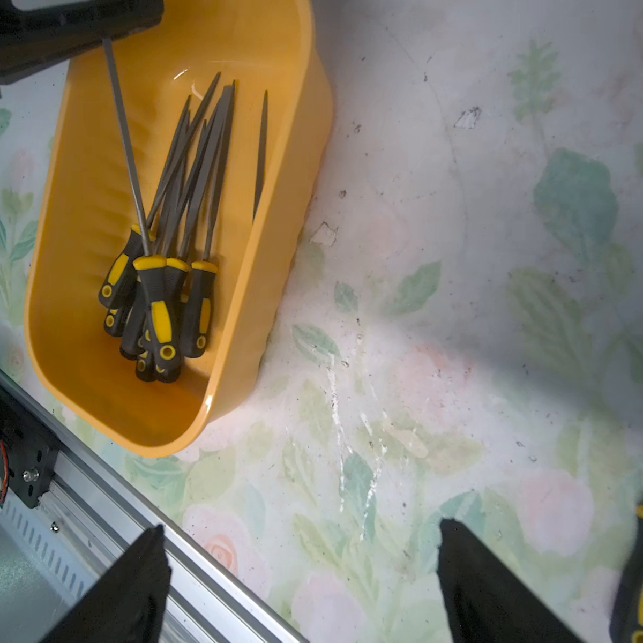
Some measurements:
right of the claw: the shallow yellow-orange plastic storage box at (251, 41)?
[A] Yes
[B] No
B
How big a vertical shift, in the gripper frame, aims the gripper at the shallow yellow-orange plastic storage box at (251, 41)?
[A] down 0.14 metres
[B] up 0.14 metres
B
